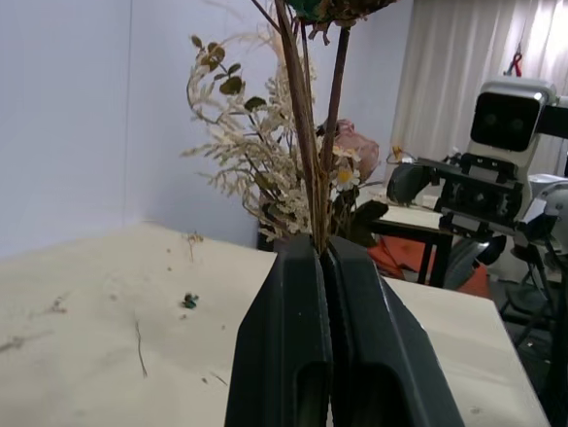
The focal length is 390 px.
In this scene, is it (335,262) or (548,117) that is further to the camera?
(548,117)

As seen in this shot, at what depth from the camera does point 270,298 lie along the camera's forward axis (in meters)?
0.069

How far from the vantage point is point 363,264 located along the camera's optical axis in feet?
0.249

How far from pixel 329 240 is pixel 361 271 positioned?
15mm

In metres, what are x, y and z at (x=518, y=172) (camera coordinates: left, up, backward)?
(-0.150, 0.026, -0.241)

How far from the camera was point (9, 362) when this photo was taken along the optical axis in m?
0.355

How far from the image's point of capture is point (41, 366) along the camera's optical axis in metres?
0.357

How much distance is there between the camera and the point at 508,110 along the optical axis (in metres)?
0.241

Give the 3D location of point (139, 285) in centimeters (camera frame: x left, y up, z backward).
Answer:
(20.7, -10.3, -54.8)

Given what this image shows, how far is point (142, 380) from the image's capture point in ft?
1.171

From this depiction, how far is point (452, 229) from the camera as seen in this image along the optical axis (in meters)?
0.280

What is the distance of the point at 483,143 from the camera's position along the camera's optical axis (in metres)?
0.252

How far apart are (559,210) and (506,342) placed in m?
0.338

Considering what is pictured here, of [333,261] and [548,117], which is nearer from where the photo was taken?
[333,261]

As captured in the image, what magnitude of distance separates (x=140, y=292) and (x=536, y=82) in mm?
499

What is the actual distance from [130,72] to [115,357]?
579 mm

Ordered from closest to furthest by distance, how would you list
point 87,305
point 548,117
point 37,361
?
point 548,117
point 37,361
point 87,305

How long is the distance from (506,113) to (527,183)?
4.7 cm

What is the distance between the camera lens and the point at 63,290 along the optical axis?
1.644ft

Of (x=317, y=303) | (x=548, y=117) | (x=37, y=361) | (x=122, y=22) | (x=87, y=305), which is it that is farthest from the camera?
(x=122, y=22)

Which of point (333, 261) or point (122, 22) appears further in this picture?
point (122, 22)

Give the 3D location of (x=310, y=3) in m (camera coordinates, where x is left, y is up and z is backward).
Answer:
(-0.007, 0.056, -0.103)

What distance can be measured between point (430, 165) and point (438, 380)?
23.0 cm
